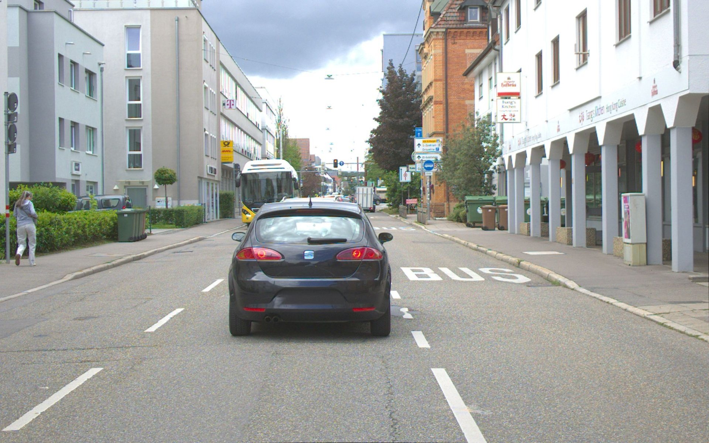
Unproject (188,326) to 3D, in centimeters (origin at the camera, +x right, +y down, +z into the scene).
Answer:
(-191, 127, 1477)

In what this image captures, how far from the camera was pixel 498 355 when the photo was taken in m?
12.1

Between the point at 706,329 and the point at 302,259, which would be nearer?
the point at 302,259

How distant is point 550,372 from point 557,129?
2801 cm

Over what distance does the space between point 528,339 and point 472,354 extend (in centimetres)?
143

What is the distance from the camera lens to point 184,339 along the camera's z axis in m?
13.4

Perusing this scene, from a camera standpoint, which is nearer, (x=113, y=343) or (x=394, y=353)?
(x=394, y=353)

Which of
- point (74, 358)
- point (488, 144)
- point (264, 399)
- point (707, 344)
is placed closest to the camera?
point (264, 399)

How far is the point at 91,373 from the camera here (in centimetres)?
1104

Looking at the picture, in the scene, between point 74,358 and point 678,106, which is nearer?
point 74,358

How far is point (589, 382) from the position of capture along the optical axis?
10446 millimetres

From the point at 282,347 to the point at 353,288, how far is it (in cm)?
92

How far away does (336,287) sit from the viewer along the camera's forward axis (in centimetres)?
1262

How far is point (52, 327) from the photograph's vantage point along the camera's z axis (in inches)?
601

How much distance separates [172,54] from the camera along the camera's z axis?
6965 centimetres

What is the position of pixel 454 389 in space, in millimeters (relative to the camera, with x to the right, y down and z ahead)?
(805, 1348, 9965)

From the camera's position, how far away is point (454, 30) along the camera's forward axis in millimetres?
77794

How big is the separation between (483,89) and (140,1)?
71.3 feet

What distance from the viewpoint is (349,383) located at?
10333mm

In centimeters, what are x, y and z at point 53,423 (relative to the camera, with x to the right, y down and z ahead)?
(-203, 139, 858)

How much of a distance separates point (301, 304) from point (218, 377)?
2.25m

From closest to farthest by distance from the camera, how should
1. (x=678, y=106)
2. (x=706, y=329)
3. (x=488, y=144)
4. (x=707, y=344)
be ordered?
(x=707, y=344) < (x=706, y=329) < (x=678, y=106) < (x=488, y=144)

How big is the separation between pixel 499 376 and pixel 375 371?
1065 mm
